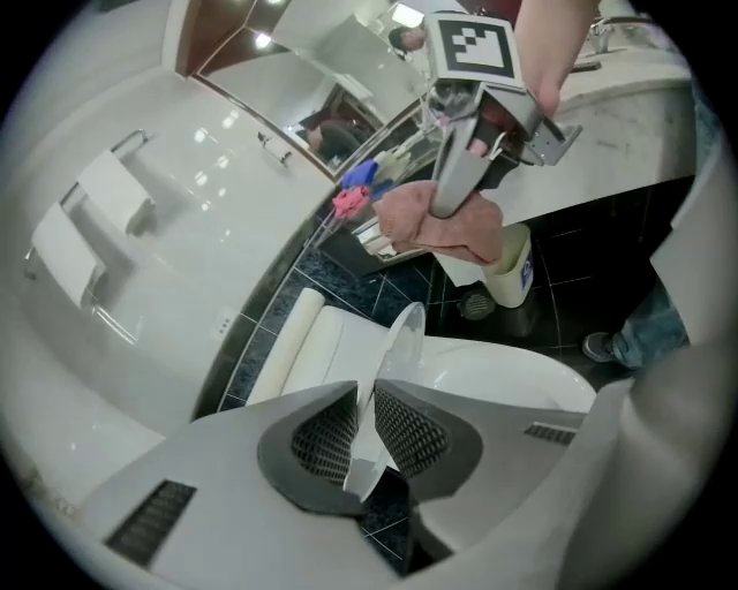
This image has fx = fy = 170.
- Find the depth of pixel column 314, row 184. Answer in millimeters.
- roughly 681mm
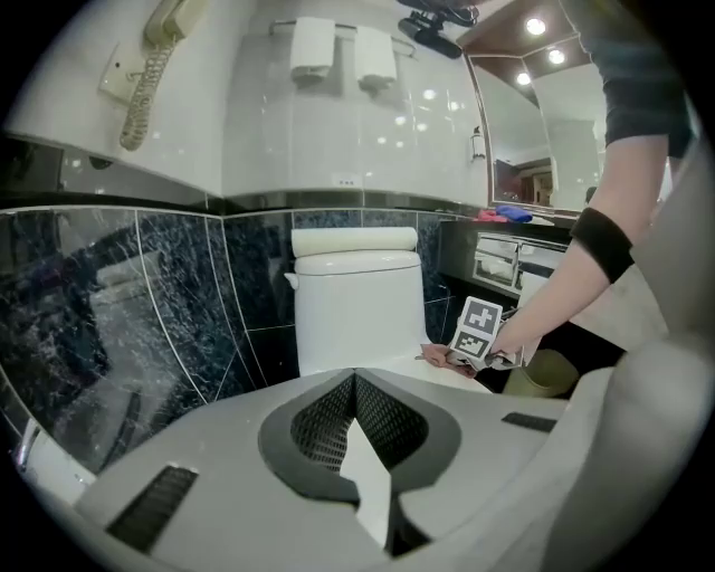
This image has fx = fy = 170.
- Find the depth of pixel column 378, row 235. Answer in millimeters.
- roughly 529mm
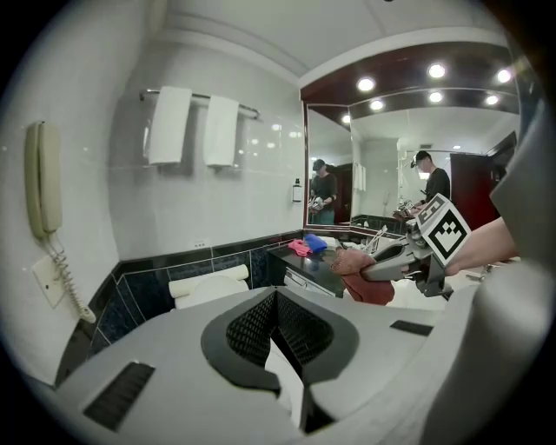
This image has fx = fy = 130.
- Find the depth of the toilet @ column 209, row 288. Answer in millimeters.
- roughly 468mm
